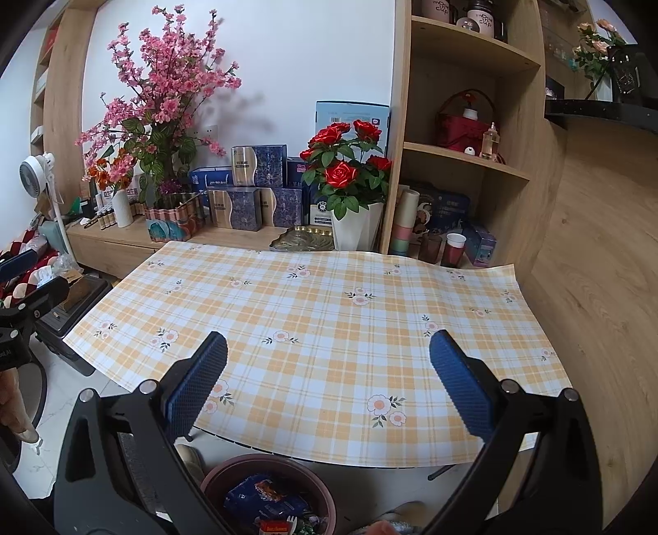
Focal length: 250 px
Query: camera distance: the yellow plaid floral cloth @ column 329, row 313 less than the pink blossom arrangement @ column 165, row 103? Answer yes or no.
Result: Yes.
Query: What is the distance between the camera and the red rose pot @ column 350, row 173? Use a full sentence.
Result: The distance from the camera to the red rose pot @ column 350, row 173 is 60.1 cm.
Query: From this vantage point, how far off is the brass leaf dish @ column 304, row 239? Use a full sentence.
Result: Along the camera's viewing axis, the brass leaf dish @ column 304, row 239 is 90.8 cm out.
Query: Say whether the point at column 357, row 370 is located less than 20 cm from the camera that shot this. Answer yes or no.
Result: No.
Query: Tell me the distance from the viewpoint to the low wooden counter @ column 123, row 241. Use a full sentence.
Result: Along the camera's viewing axis, the low wooden counter @ column 123, row 241 is 89.1 cm out.
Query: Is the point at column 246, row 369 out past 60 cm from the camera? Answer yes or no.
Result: No.
